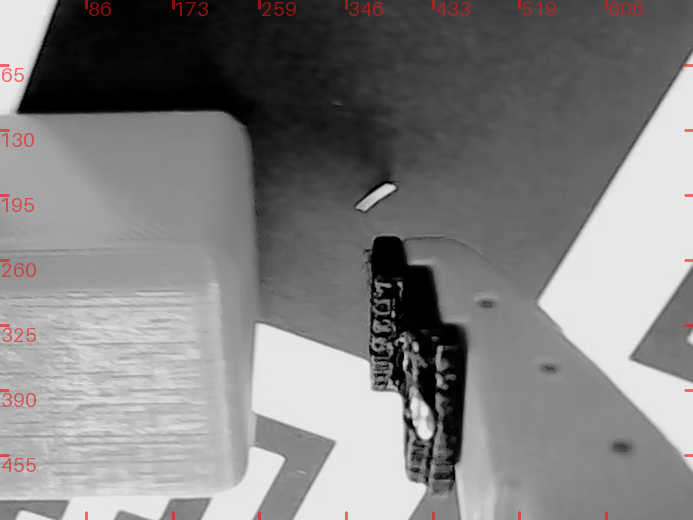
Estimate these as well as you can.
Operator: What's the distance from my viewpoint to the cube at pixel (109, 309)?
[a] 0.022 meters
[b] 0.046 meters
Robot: b
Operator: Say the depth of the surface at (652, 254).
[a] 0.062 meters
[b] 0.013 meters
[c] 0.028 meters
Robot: a
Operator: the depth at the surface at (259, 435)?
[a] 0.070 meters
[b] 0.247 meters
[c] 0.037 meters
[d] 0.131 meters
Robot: a
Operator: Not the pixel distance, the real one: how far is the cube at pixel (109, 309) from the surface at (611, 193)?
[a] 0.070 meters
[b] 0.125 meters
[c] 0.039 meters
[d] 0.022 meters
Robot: c
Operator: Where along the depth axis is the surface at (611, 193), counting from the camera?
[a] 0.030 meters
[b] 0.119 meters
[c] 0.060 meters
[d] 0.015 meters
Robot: c
